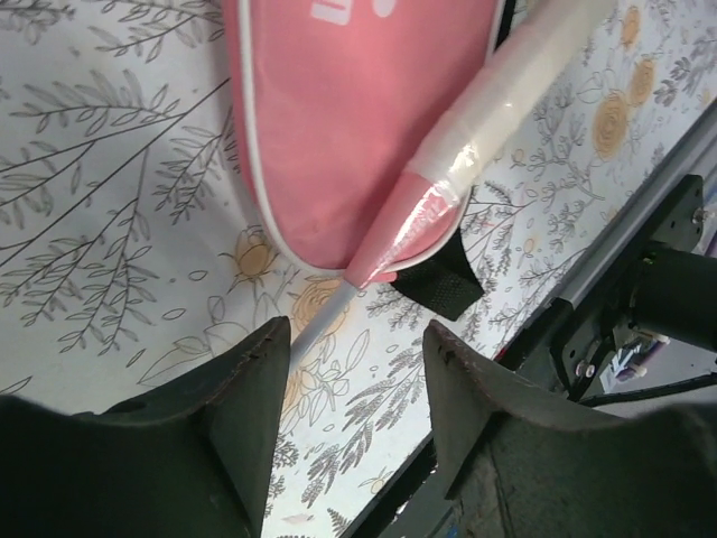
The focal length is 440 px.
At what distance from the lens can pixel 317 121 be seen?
0.473ft

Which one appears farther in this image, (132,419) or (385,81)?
(385,81)

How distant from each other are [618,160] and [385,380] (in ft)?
0.71

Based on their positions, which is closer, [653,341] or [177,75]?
[177,75]

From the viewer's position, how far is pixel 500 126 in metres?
0.16

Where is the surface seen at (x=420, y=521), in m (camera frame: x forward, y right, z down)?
(0.265, 0.037, 0.152)

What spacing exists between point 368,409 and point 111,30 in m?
0.18

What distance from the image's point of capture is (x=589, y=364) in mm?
319

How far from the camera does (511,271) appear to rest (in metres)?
0.25

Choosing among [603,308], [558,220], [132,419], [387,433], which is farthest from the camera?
[603,308]

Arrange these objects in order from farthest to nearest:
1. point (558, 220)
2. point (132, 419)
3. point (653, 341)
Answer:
point (653, 341)
point (558, 220)
point (132, 419)

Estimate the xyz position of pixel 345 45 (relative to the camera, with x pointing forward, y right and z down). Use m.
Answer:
(0.142, -0.005, -0.075)

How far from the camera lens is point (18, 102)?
113 millimetres

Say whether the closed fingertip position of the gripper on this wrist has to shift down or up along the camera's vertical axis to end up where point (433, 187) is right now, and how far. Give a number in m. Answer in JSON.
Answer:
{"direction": "up", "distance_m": 0.049}

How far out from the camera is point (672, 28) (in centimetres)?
28.3

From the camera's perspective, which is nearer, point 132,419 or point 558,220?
point 132,419

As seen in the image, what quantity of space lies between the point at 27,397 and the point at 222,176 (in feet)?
0.30

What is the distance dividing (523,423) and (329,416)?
15.1 centimetres

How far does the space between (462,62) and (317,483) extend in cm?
19.9

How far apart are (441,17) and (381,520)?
251 millimetres

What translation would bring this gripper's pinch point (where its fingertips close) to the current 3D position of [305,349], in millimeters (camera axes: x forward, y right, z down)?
(9, -18, 8)

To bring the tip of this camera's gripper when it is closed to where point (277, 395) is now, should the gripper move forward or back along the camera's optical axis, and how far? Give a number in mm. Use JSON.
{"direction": "back", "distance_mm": 18}

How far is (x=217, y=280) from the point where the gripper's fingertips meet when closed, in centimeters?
5.2

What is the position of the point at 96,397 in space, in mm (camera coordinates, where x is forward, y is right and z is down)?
(142, -86, 41)

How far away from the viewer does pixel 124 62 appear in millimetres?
123

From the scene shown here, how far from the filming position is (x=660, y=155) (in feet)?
1.05

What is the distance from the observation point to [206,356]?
16.0 centimetres
